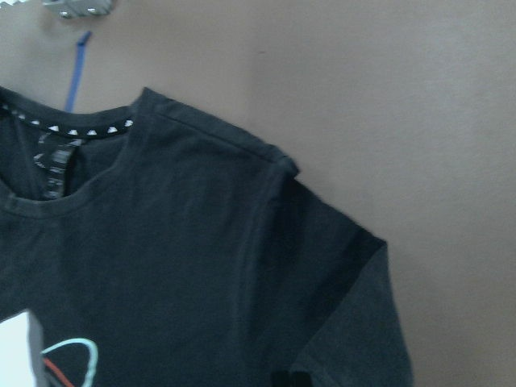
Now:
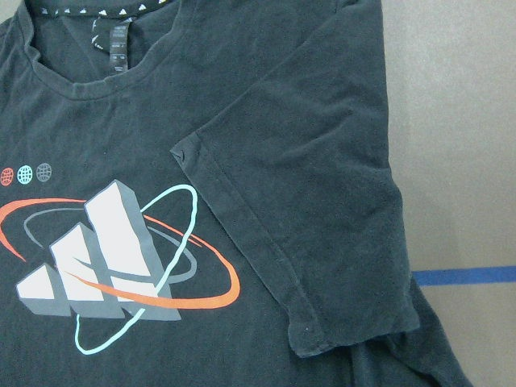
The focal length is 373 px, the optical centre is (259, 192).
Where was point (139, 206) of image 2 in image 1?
[42, 347]
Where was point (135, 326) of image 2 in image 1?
out of view
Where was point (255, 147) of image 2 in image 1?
[161, 321]
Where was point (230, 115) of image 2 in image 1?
[146, 277]
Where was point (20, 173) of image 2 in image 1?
out of view
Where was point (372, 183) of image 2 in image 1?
out of view
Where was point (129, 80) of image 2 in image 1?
[60, 209]
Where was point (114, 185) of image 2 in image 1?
[25, 314]
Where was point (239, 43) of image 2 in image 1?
[172, 200]
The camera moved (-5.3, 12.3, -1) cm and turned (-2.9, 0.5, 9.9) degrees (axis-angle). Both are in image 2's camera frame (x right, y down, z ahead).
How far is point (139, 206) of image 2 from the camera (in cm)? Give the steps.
Same point in image 1: (42, 347)
Lens distortion: small
Without the rotation = (42, 347) rotated by (2.9, -0.5, -9.9) degrees = (70, 360)
Disparity in y = 360 - 206 = 154 px
Pixels from centre = 360 - 192 = 168 px
Depth = (focal length · move down - pixels from centre · move ahead) / disparity = (373 · 12.3 - 168 · (-1)) / 154 = (4587.9 - (-168)) / 154 = 4755.9 / 154 = 30.9 cm
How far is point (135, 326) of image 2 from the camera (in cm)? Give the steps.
Same point in image 1: out of view, so can't triangulate
Depth by eye ≈ 29.5 cm
